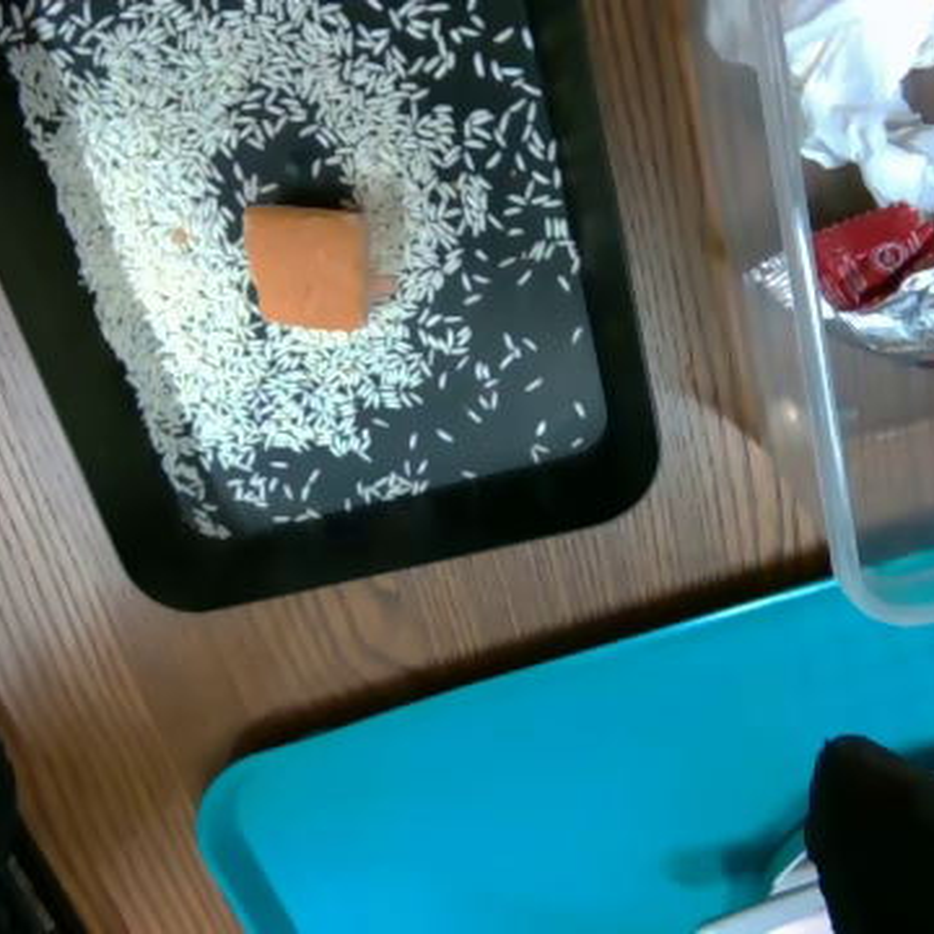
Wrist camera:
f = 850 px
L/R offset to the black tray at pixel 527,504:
4.2 centimetres to the right
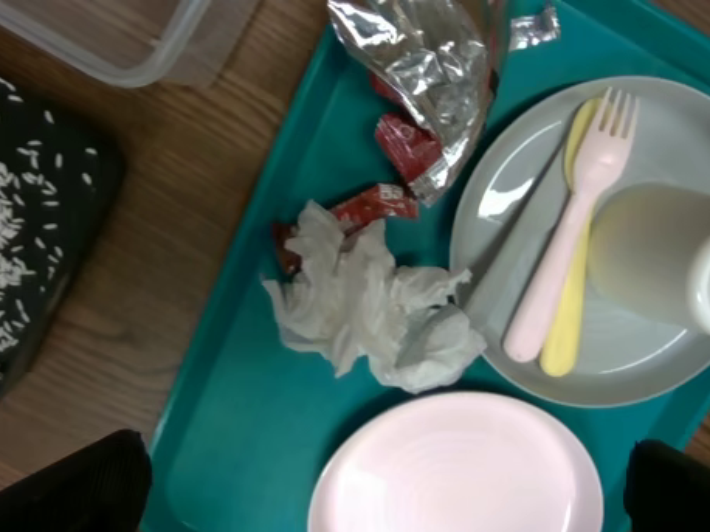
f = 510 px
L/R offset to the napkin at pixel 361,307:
1.3 centimetres to the left
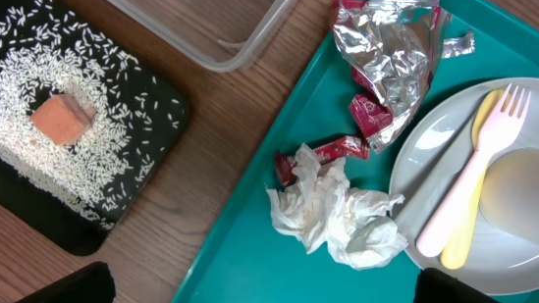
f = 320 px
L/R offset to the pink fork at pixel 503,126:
18.9 centimetres to the right
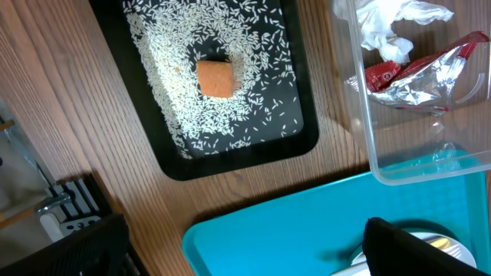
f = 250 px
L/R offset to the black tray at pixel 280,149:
4.2 centimetres to the right
